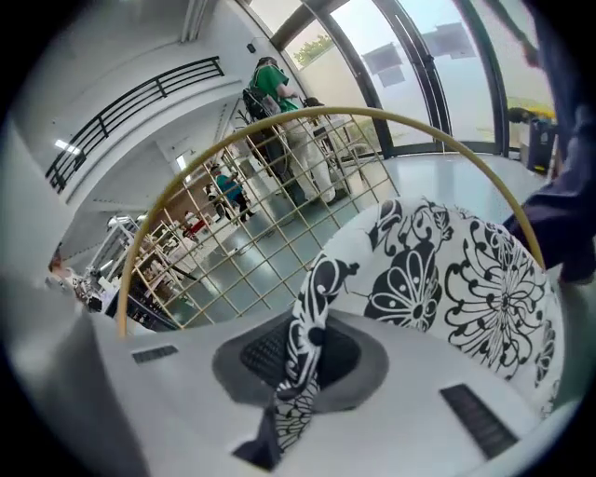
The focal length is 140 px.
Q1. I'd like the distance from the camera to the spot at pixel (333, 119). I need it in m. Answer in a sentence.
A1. Looking through the camera, the spot at pixel (333, 119) is about 1.1 meters away.

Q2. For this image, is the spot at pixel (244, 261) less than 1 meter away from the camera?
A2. no

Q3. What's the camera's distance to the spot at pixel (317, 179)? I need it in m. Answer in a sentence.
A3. The spot at pixel (317, 179) is at a depth of 1.3 meters.

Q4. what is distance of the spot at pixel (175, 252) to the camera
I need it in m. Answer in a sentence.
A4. Seen from the camera, the spot at pixel (175, 252) lies at a depth of 2.6 meters.

